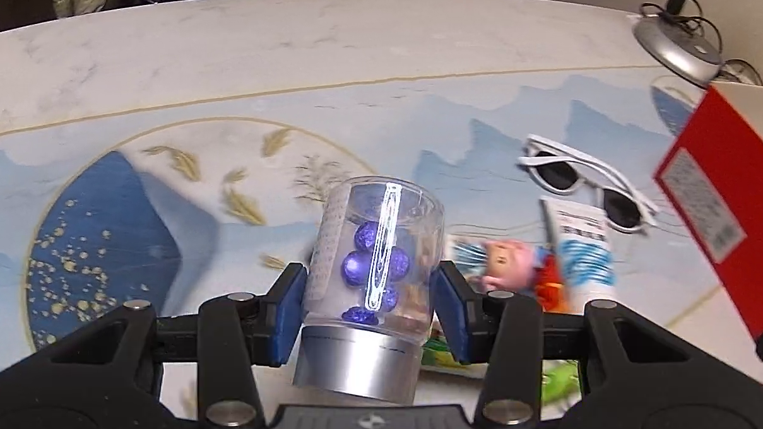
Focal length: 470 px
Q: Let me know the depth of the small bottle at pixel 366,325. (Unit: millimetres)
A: 123
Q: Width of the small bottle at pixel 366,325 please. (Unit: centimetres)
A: 3.5
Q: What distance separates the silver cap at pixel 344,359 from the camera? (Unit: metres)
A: 0.119
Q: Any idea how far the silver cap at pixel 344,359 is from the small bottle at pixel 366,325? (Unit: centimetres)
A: 1.1
